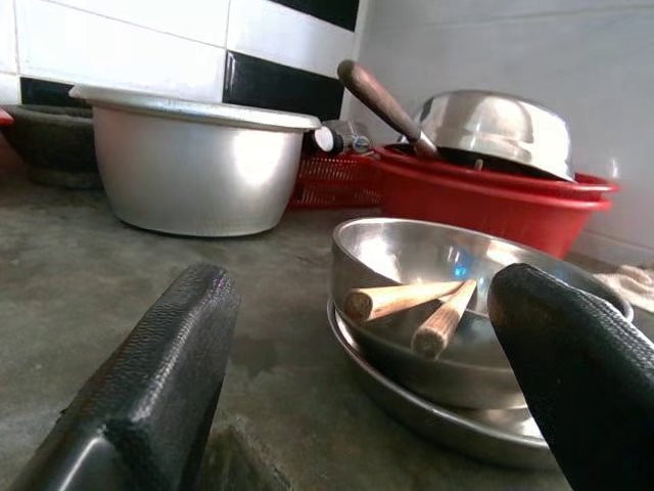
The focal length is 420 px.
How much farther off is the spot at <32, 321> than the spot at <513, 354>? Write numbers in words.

Thirteen centimetres

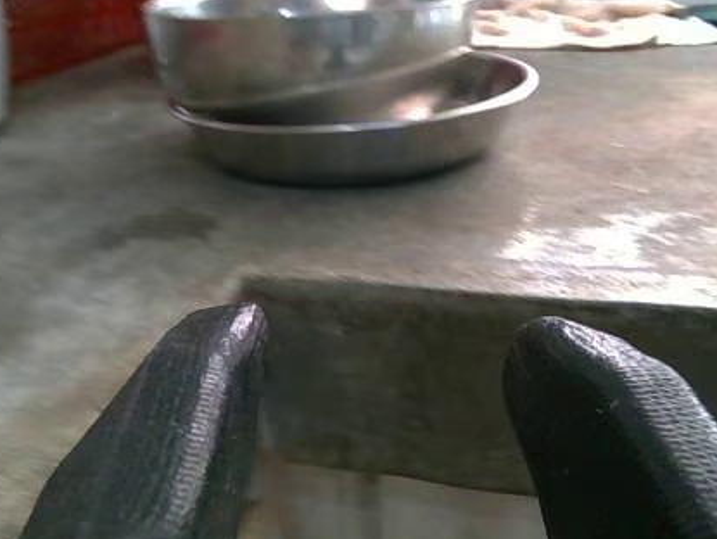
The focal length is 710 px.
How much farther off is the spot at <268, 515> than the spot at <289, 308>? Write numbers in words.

Four centimetres

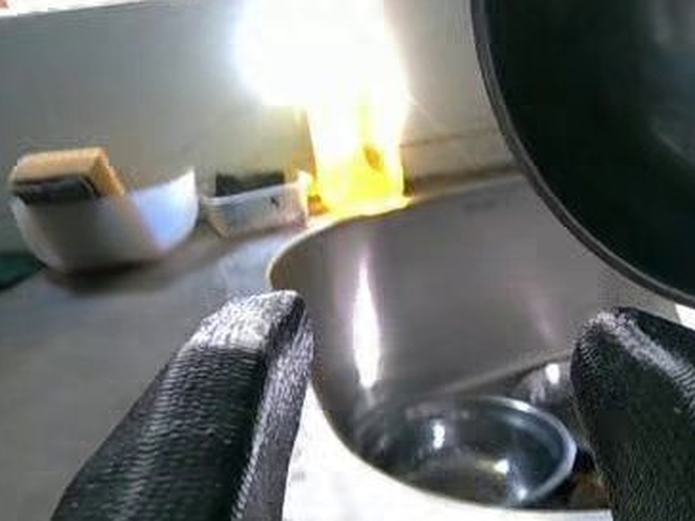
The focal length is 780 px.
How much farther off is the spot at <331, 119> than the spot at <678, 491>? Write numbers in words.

Fifty-seven centimetres

